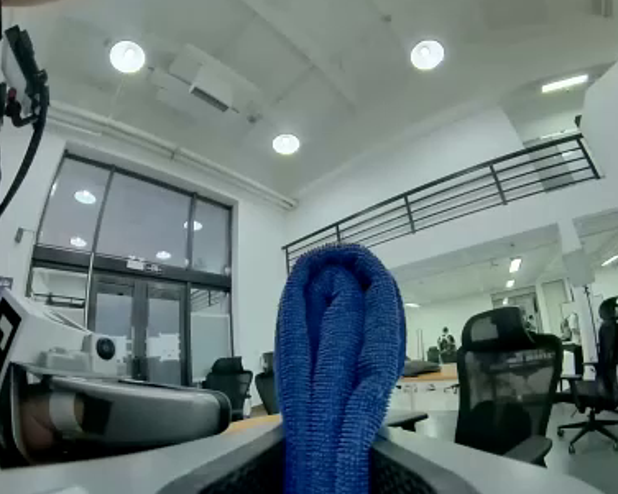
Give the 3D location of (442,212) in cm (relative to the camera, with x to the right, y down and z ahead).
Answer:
(219.3, -63.7, 383.4)

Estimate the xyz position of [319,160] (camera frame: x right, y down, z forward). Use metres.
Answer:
(0.232, -2.016, 5.742)

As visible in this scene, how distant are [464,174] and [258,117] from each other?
395.5cm

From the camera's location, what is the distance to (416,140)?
15.146ft

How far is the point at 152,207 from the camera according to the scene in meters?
4.39

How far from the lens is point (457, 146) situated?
4.00 metres

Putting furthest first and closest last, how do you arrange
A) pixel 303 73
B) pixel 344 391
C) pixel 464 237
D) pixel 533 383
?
1. pixel 303 73
2. pixel 464 237
3. pixel 533 383
4. pixel 344 391

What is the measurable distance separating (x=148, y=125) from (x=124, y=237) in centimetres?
207.3

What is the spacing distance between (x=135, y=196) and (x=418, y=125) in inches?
212.17

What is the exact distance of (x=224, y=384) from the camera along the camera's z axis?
2064mm

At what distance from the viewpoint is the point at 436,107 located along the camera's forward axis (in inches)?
165.16

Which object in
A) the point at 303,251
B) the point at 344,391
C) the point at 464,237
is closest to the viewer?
the point at 344,391

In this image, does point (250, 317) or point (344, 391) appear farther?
point (250, 317)

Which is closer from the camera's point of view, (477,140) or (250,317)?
(477,140)

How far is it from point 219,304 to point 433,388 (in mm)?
5514

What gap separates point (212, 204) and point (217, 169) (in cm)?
82.7

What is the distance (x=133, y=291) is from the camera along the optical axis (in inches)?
144.11

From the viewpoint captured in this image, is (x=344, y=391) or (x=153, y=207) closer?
(x=344, y=391)

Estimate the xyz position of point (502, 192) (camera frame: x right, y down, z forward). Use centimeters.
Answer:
(292.6, -96.3, 325.3)

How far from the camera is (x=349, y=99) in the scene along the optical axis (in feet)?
15.41

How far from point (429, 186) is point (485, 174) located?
0.95 meters

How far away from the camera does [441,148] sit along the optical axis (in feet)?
13.77

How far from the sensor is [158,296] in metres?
3.95
